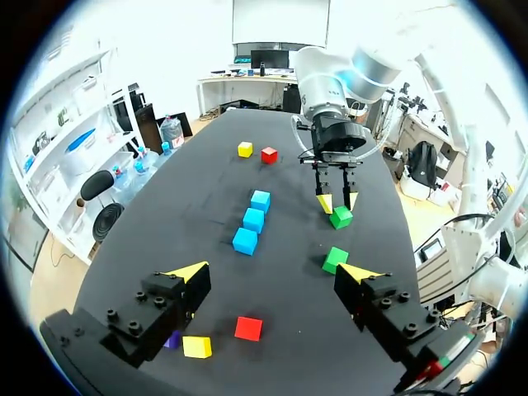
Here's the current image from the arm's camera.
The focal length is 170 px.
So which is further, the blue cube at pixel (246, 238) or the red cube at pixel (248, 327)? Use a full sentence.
Comparing the blue cube at pixel (246, 238) with the red cube at pixel (248, 327), the object at greater depth is the blue cube.
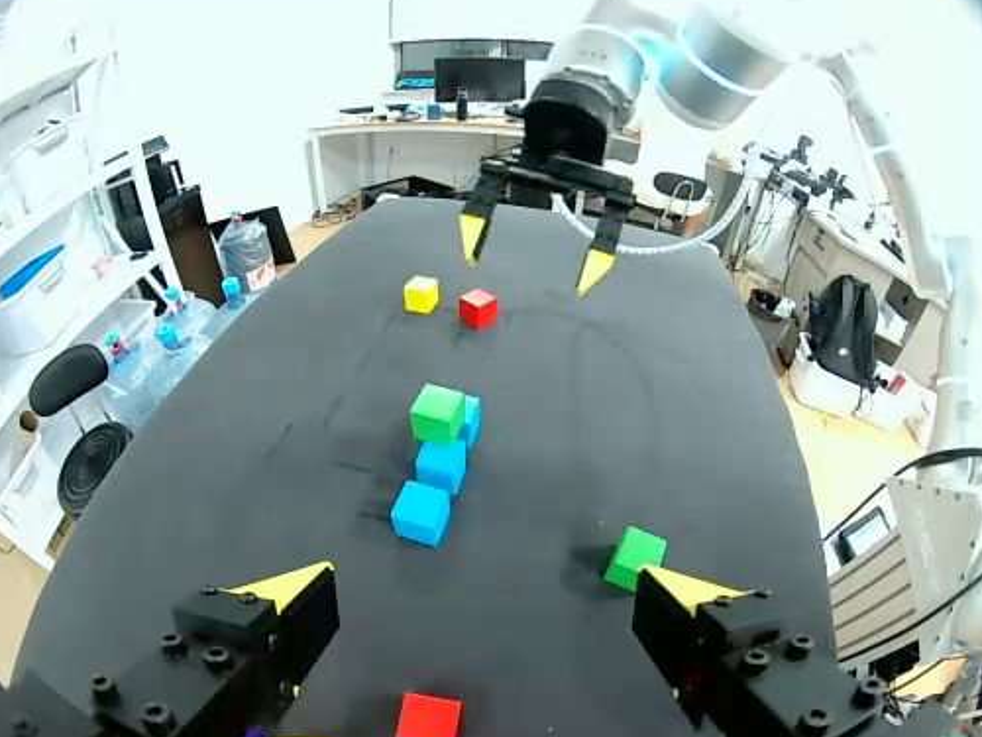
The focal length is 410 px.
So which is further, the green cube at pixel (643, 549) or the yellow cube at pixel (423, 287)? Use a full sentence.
Comparing the green cube at pixel (643, 549) with the yellow cube at pixel (423, 287), the object at greater depth is the yellow cube.
